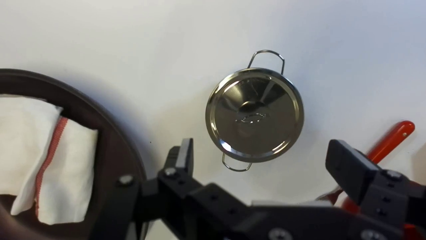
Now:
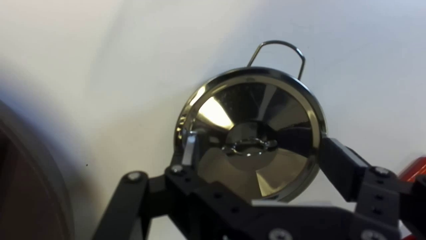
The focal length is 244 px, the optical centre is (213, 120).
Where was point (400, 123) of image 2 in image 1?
[377, 97]
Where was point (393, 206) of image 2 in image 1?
on the gripper
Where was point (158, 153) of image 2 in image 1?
[197, 131]
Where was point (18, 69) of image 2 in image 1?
[105, 82]
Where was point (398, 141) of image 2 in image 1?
[377, 111]
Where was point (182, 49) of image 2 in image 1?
[207, 58]
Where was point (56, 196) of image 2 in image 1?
[137, 159]
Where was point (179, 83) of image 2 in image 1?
[207, 82]
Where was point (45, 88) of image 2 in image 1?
[122, 92]
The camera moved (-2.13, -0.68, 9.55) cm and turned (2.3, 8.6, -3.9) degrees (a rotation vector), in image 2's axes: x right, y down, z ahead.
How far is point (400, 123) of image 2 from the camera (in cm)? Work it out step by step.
In image 1: (377, 97)
Lens distortion: small
Corrected for the turn = (377, 97) rotated by (-2.3, -8.6, 3.9) degrees = (329, 117)
Shift in x = 329 - 400 = -71 px
Pixels from centre = 329 - 213 = 116 px
Depth = (focal length × move right - pixels from centre × move ahead) / shift = (244 × (-2.13) - 116 × 9.55) / (-71) = (-519.72 - 1107.8) / (-71) = -1627.52 / (-71) = 22.9 cm
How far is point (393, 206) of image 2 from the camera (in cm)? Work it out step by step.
In image 1: it moves with the camera, so can't triangulate
Estimated depth ≈ 8.8 cm
